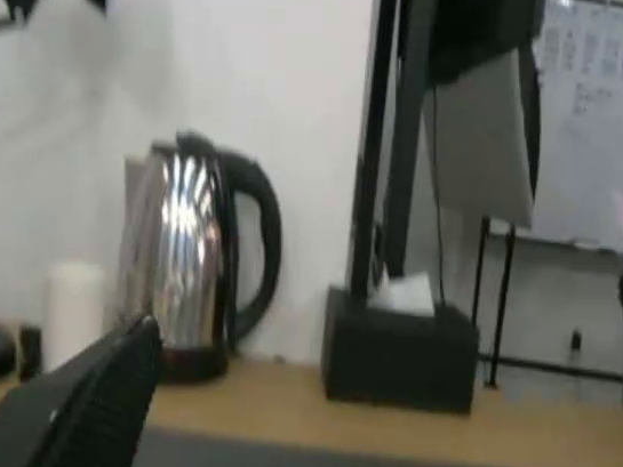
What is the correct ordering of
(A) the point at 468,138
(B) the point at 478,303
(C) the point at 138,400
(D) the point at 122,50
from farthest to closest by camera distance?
1. (B) the point at 478,303
2. (A) the point at 468,138
3. (D) the point at 122,50
4. (C) the point at 138,400

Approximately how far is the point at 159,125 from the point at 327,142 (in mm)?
236

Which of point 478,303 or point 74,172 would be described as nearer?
point 74,172

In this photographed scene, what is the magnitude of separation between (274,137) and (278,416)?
30.2cm

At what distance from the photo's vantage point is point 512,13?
2.506 feet

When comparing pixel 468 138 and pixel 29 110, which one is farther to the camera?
pixel 468 138

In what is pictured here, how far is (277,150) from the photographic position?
0.804 meters

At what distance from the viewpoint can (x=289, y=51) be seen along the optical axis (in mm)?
790

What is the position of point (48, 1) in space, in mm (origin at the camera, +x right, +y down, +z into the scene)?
(-353, -234, 779)

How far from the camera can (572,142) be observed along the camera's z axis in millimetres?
2684

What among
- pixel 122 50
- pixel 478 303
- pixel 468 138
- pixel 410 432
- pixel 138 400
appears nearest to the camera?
pixel 138 400

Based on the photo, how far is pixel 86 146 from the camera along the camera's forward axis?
0.798 metres

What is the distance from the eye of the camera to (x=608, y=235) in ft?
8.894

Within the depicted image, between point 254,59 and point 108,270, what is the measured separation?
1.000 feet

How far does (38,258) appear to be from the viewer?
808 millimetres

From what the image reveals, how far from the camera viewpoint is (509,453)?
0.644m

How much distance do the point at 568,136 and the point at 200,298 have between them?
2.477m

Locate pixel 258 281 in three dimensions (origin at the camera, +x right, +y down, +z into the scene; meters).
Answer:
(-0.072, 0.052, 0.791)

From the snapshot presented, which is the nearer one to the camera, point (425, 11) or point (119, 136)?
point (425, 11)

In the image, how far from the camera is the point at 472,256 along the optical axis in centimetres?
285.9

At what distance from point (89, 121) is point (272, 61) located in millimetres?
261

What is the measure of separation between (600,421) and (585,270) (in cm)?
237.4

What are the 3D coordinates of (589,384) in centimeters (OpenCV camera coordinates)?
(153.4, 62.5, 297.2)
